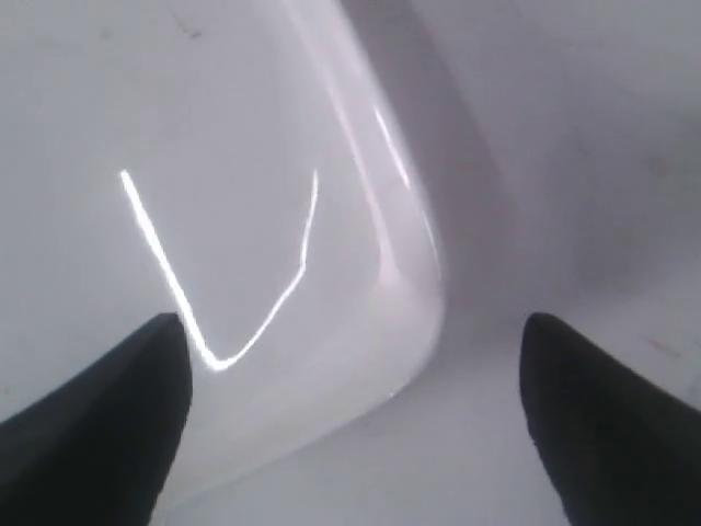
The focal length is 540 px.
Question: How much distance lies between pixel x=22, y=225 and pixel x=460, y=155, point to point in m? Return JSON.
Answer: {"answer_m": 0.154}

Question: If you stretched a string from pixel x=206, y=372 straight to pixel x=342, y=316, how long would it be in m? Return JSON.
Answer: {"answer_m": 0.052}

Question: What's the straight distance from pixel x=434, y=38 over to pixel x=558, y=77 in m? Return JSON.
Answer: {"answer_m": 0.038}

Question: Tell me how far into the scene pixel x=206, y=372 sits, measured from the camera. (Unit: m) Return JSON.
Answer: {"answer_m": 0.188}

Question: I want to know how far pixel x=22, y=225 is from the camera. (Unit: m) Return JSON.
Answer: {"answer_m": 0.193}

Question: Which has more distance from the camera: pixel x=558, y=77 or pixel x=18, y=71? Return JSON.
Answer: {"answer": "pixel x=18, y=71"}

